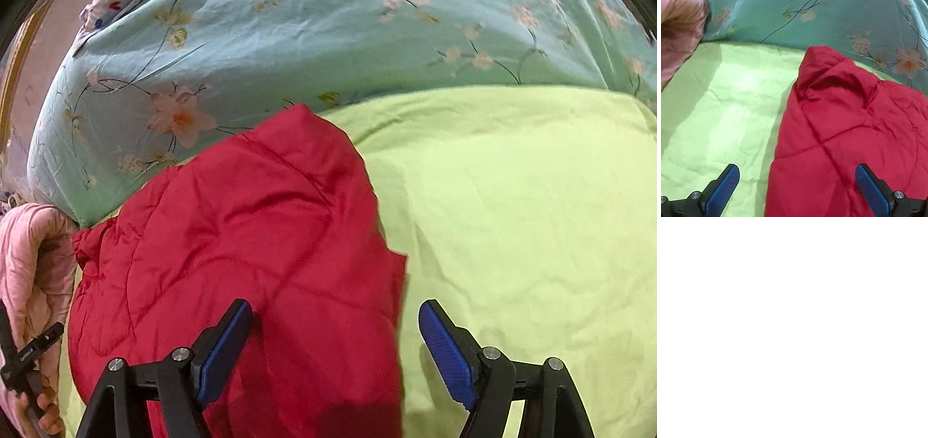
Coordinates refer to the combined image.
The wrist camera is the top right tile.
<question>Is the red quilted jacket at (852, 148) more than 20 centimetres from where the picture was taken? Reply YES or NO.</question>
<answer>NO</answer>
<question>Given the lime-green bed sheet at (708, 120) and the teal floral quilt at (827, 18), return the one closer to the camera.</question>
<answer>the lime-green bed sheet</answer>
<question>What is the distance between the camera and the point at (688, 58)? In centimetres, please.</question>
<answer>30 centimetres</answer>
